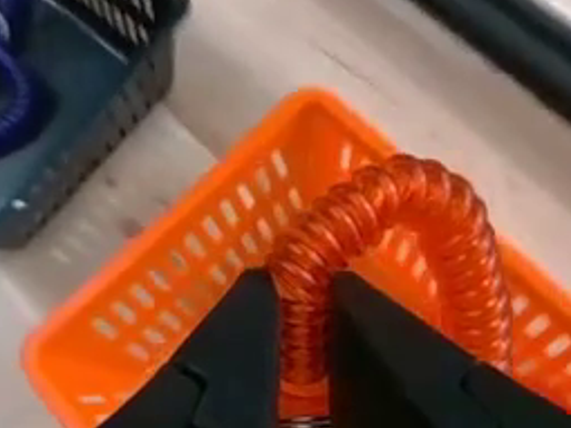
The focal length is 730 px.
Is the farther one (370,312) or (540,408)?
(370,312)

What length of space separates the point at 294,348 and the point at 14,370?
17.2 centimetres

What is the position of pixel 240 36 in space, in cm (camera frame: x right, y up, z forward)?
(-1.8, 6.9, 27.7)

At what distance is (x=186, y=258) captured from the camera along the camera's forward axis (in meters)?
0.214

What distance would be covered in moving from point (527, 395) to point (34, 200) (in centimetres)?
19.4

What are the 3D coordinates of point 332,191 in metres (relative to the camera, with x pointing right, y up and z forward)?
(0.007, 0.004, 0.112)

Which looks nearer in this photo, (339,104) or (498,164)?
(339,104)

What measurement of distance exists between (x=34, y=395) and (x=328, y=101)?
13.8 centimetres

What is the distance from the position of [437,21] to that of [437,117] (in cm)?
4.1

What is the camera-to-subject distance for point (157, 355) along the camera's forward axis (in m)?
0.219

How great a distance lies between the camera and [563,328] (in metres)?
0.194

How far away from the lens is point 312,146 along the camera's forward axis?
0.727 ft

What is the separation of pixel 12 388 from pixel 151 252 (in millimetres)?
84

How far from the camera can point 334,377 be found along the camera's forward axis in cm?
9.3

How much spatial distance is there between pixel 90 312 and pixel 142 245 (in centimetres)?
2.3

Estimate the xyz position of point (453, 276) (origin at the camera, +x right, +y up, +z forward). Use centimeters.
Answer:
(2.6, -1.0, 11.7)

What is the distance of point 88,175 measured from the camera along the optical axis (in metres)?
0.263

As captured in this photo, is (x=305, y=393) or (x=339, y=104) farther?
(x=339, y=104)

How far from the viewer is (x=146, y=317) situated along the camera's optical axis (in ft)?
0.695

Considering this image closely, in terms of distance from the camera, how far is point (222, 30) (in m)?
0.279

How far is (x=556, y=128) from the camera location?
0.259 meters

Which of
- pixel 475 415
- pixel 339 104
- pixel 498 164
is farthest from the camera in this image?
pixel 498 164

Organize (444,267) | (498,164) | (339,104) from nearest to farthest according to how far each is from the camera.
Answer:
(444,267) < (339,104) < (498,164)
